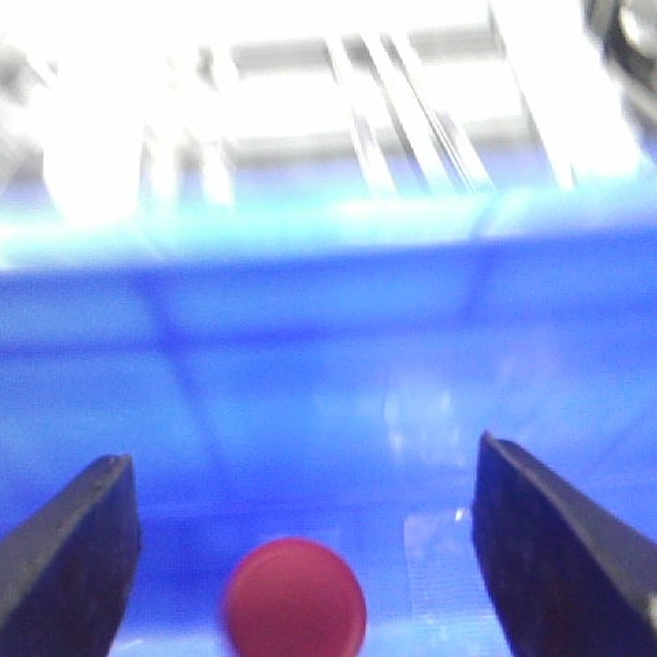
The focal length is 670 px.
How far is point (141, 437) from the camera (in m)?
0.223
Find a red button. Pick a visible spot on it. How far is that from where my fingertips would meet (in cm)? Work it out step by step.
Where the fingertips would meet: at (308, 497), depth ~ 11.7 cm
Red button: at (293, 602), depth ~ 19.3 cm
Forward = object depth - fingertip depth = 19.3 - 11.7 = 7.6 cm
Right of the fingertips ~ -0.2 cm
Down from the fingertips ~ 5.1 cm
Distance = sqrt(forward**2 + right**2 + down**2) = sqrt(7.6**2 + (-0.2)**2 + 5.1**2) = 9.2 cm
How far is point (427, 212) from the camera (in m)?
0.162
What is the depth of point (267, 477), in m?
0.256
